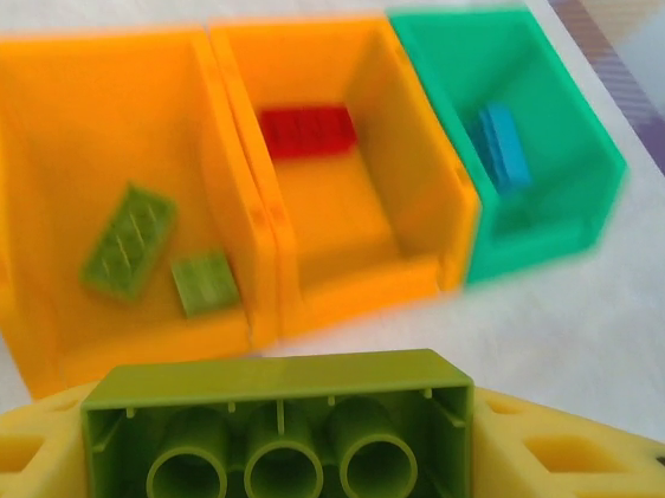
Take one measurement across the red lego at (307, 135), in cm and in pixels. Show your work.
Real size ≈ 3.4 cm
Endpoints: (305, 107), (309, 157)
Size in pixels = √((309 − 305)² + (157 − 107)²) = 50 px
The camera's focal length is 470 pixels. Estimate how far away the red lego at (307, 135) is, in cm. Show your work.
Depth = focal length × real size / size in pixels = 470 × 3.4 / 50 = 32.0 cm
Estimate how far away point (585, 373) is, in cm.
32.2
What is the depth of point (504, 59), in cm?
35.0
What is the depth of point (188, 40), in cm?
25.5
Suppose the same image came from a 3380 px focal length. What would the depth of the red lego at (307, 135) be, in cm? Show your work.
Depth = focal length × real size / size in pixels = 3380 × 3.4 / 50 = 229.8 cm
